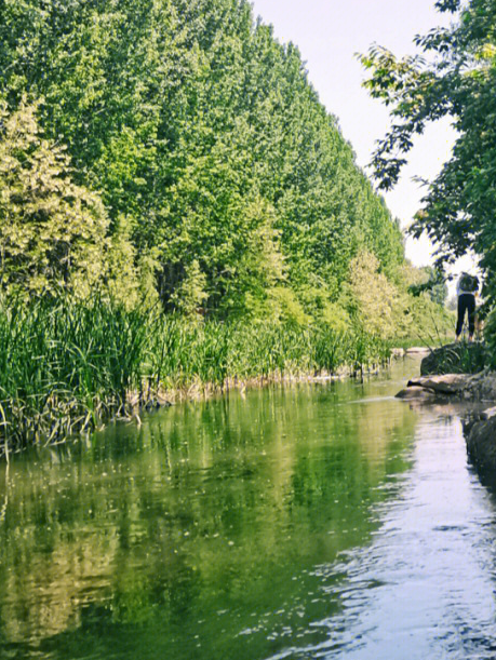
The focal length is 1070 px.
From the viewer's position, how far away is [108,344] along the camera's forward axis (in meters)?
17.7

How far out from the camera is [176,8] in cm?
4102

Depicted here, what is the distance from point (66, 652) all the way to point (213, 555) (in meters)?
2.19

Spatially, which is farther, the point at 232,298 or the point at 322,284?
the point at 322,284

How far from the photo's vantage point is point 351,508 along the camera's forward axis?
9.27 m

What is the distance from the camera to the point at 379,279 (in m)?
56.9

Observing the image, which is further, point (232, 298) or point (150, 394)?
point (232, 298)

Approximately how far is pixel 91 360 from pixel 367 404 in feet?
25.5

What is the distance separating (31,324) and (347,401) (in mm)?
10927

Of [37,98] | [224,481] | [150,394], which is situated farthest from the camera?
[37,98]

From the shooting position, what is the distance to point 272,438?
1596 cm

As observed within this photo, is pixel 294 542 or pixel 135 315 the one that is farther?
pixel 135 315

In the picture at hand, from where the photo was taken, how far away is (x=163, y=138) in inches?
1394

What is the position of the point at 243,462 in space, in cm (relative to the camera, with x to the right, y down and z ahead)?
(-4, 154, 1283)

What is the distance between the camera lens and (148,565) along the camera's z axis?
291 inches

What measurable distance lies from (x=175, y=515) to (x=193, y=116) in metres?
28.8

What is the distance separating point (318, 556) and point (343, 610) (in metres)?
1.49

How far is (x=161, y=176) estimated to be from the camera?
3456 cm

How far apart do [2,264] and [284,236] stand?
2498cm

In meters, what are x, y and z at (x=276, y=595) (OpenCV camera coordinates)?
(0.17, 1.52, 6.34)

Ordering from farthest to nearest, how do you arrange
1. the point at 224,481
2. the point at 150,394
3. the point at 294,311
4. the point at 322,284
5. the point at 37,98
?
the point at 322,284 → the point at 294,311 → the point at 37,98 → the point at 150,394 → the point at 224,481

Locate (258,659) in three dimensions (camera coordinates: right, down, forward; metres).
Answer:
(0.06, 1.51, 5.11)

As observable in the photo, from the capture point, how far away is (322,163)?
187 ft
